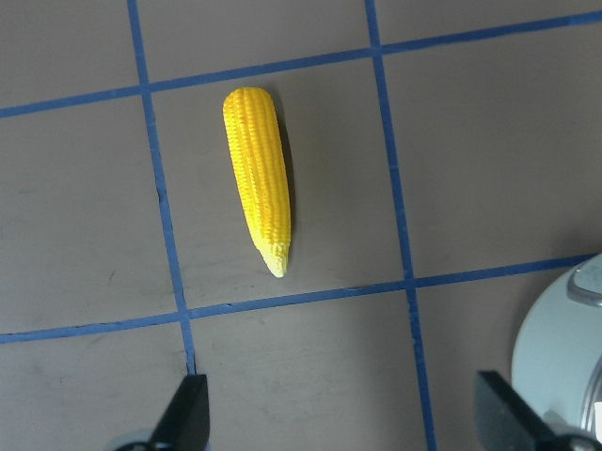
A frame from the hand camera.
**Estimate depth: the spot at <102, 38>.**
approximately 44.3 cm

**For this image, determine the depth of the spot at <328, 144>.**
approximately 44.2 cm

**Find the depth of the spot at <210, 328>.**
approximately 45.8 cm

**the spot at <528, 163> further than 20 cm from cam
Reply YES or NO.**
YES

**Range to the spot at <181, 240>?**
approximately 45.4 cm

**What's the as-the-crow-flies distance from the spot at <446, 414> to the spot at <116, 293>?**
approximately 36.9 cm

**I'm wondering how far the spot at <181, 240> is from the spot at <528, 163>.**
approximately 36.2 cm

